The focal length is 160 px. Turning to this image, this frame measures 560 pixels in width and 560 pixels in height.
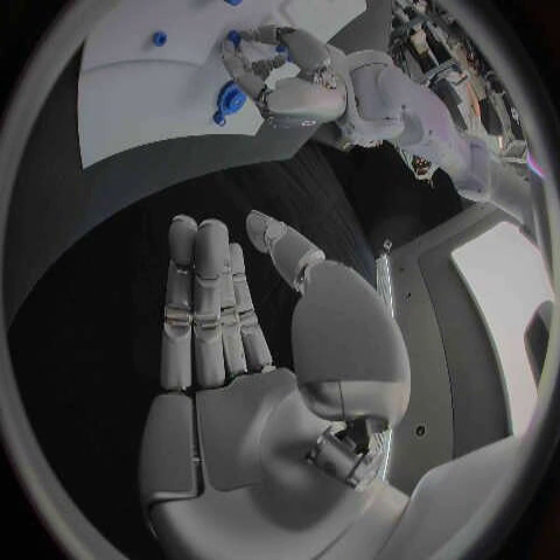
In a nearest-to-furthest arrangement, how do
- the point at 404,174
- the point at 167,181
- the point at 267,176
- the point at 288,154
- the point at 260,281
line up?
the point at 167,181 < the point at 288,154 < the point at 260,281 < the point at 267,176 < the point at 404,174

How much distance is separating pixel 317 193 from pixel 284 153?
1033mm

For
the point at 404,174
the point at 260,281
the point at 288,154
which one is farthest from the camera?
the point at 404,174

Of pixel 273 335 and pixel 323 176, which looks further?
pixel 323 176

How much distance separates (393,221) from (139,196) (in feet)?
8.820

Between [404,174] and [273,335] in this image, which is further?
[404,174]

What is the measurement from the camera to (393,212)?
5.999ft

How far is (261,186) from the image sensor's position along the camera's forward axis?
38.80 inches

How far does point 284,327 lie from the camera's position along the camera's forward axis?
0.800m

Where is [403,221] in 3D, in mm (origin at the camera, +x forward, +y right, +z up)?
(1781, 1853, 669)

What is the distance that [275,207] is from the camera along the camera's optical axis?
1016 mm

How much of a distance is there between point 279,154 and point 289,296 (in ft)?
1.903

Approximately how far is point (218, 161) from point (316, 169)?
65.31 inches

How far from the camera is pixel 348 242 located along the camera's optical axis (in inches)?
66.38

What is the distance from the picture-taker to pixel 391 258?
84.40 inches

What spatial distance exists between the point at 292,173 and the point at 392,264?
194.5 cm

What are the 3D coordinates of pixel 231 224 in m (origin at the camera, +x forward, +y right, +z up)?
(0.754, -0.218, 0.217)

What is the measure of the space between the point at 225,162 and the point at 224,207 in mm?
395

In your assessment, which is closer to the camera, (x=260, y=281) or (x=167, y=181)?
(x=167, y=181)

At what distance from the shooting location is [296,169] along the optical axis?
1.356 metres

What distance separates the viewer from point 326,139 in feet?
3.305

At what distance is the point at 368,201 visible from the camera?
2.018 m

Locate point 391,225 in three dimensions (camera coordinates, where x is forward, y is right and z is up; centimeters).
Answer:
(196.2, 176.6, 64.4)
